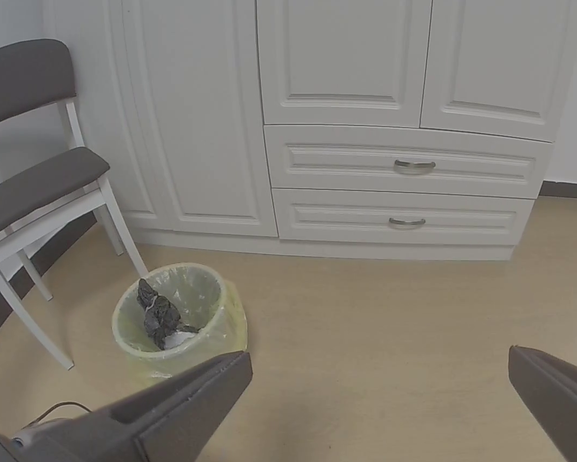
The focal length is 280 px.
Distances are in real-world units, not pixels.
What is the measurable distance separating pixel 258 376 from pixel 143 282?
1.063 feet

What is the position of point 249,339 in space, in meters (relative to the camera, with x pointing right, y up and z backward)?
(-0.110, -0.277, -0.723)

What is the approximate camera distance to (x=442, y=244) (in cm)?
78.3

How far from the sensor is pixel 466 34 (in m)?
0.448

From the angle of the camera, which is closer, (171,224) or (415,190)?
(415,190)

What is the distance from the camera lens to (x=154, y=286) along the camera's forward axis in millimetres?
597

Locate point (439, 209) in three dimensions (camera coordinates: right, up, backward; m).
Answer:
(0.425, 0.059, -0.718)

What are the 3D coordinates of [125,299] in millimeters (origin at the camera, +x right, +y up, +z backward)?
(-333, -137, -550)

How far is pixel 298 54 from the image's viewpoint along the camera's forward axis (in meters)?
0.587

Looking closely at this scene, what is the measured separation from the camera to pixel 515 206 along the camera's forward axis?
64.0 cm

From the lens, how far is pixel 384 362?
600 mm

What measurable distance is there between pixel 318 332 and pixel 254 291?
0.802 feet

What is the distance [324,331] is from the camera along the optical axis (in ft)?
2.306

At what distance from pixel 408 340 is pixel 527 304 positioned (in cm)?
40.0

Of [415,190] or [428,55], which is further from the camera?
[415,190]

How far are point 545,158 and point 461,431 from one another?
2.371ft

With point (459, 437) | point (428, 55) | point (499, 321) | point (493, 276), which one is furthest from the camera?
point (493, 276)

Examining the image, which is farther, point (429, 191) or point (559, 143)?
point (559, 143)

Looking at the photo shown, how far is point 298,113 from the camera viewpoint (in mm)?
670

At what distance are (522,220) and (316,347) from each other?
0.718 m

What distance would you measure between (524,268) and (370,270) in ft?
1.798

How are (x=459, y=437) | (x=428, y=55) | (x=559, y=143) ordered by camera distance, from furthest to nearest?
(x=559, y=143) > (x=428, y=55) > (x=459, y=437)

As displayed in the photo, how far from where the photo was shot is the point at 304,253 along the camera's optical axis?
0.948 meters
